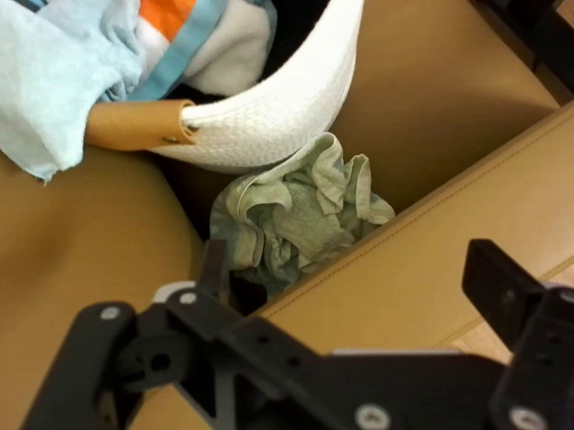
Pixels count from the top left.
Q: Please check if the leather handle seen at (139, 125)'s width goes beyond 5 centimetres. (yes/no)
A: no
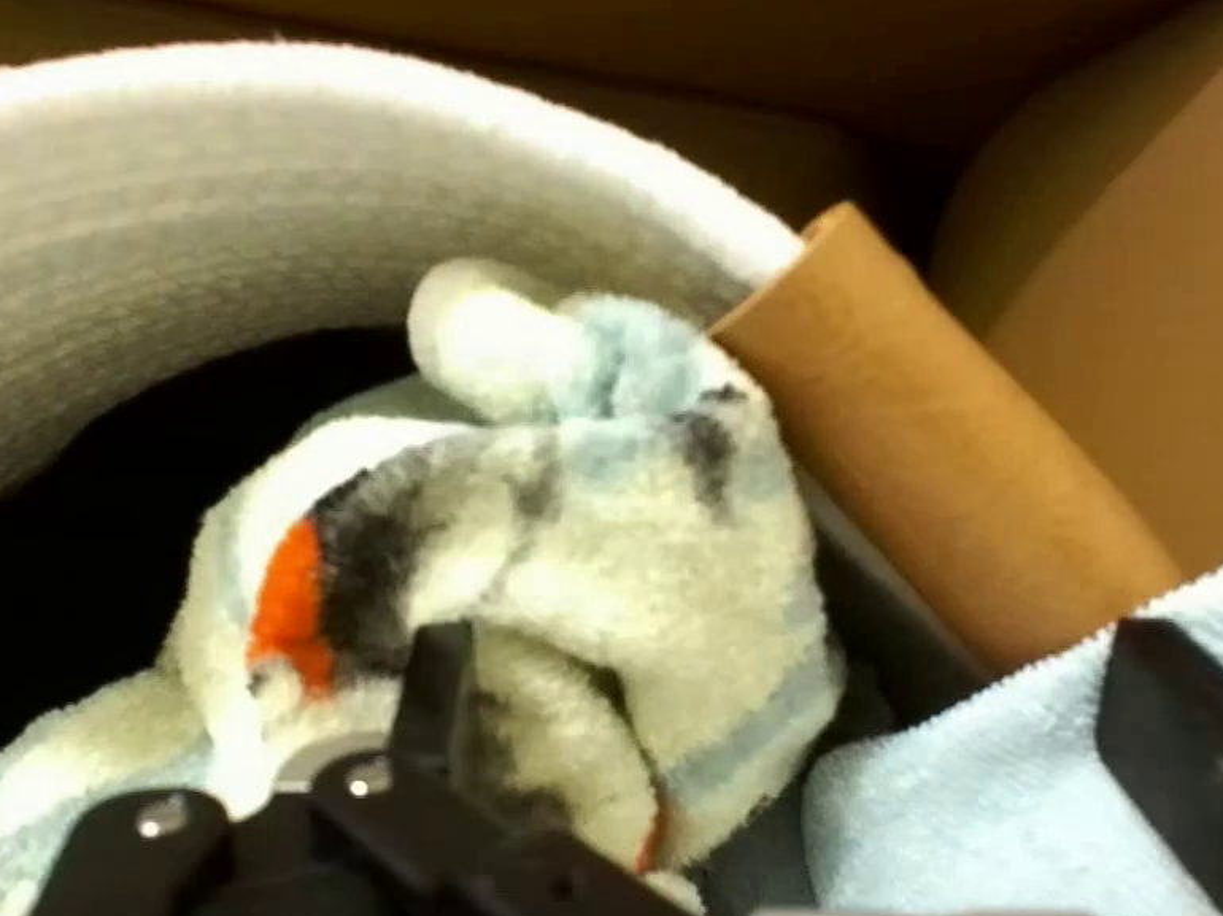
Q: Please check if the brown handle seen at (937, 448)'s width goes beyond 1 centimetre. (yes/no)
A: yes
